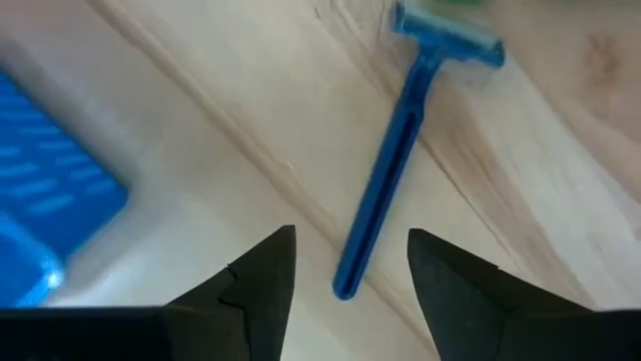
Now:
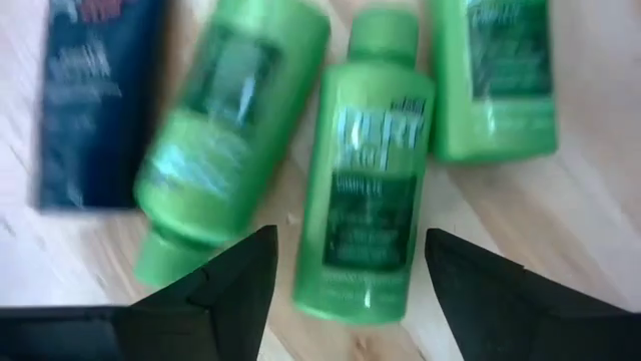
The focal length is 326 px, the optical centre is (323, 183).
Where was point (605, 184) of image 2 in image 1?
out of view
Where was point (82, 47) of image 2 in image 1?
out of view
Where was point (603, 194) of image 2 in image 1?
out of view
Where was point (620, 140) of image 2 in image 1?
out of view
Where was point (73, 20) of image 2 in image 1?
out of view
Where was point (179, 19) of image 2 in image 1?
out of view
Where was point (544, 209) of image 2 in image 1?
out of view
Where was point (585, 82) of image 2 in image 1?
out of view
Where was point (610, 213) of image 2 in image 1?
out of view
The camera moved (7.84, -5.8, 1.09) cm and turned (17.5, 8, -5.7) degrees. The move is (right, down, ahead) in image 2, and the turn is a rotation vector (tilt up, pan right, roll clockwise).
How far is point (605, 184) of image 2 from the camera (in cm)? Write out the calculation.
Same point in image 1: out of view, so can't triangulate
Estimated depth ≈ 11.8 cm
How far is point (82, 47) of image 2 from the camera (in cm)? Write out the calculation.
Same point in image 1: out of view, so can't triangulate
Estimated depth ≈ 10.1 cm
